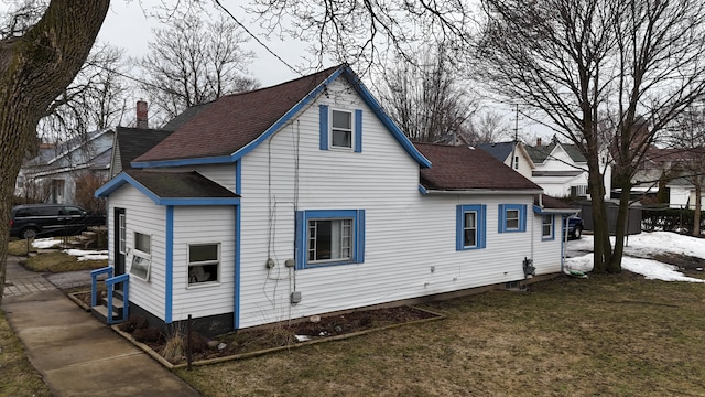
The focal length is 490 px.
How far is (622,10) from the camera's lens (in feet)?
52.7

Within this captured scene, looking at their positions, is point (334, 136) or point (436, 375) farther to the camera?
point (334, 136)

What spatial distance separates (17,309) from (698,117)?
2335 cm

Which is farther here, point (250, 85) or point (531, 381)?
point (250, 85)

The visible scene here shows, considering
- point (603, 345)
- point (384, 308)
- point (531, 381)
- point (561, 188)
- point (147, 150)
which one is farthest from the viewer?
point (561, 188)

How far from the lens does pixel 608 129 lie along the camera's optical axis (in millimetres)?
18469

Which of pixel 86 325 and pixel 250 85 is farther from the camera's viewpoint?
pixel 250 85

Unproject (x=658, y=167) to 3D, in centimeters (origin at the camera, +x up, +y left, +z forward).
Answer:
(165, -1607, 2573)

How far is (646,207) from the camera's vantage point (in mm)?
31484

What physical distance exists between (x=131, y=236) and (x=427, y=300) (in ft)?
25.1

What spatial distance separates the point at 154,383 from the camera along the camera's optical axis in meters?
7.42

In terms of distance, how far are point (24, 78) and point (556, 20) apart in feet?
52.6

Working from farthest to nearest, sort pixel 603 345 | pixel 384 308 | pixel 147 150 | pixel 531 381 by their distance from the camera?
pixel 147 150 > pixel 384 308 > pixel 603 345 > pixel 531 381

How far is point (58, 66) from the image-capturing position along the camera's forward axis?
4688mm

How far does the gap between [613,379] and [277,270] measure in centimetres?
657

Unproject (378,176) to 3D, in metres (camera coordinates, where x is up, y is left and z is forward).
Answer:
(0.53, -0.64, 12.14)

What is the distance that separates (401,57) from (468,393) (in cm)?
531

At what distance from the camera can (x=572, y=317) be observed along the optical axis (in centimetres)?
1249

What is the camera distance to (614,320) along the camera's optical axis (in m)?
12.2

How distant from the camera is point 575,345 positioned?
397 inches

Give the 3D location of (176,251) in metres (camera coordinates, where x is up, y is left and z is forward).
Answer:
(-1.00, 3.28, 9.15)

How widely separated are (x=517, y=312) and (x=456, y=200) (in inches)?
136

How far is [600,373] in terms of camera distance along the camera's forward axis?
8539 mm
